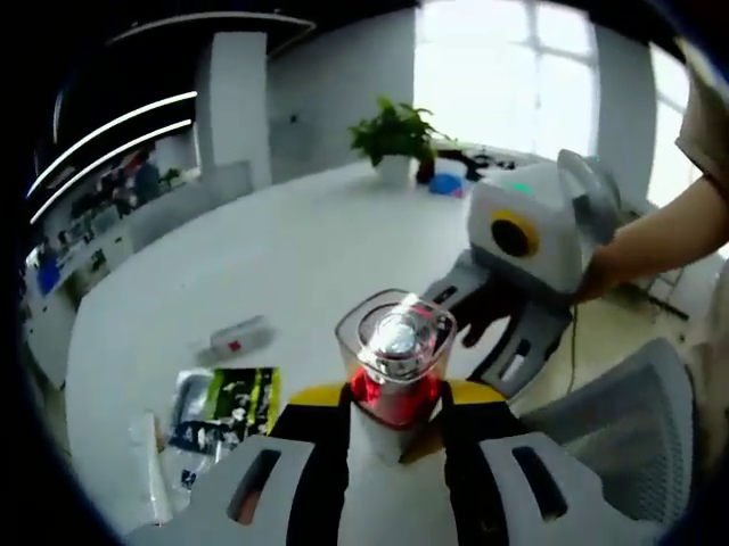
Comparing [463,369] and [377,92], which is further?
[377,92]

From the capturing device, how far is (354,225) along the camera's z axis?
1.872 feet

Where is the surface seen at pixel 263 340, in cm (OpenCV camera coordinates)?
(-15.8, 7.8, 27.4)

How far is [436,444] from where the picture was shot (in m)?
0.115

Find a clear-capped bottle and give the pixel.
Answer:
[395, 363]

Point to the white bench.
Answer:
[284,256]

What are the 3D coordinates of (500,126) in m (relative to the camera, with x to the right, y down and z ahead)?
(0.978, -1.326, 1.615)

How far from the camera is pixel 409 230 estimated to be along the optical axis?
1.803ft

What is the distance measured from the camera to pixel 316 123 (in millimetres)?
2323

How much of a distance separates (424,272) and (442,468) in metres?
0.304

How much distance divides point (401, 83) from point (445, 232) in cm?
215.5

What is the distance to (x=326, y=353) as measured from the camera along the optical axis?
27.0 centimetres

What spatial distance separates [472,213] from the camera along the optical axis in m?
0.123

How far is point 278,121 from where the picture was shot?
2425 millimetres

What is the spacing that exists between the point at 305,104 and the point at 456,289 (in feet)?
10.211

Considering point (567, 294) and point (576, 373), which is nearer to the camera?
point (567, 294)

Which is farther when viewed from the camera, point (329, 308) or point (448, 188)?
point (448, 188)

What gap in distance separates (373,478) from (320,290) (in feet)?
0.912

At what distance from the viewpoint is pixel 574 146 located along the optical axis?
134.2 cm
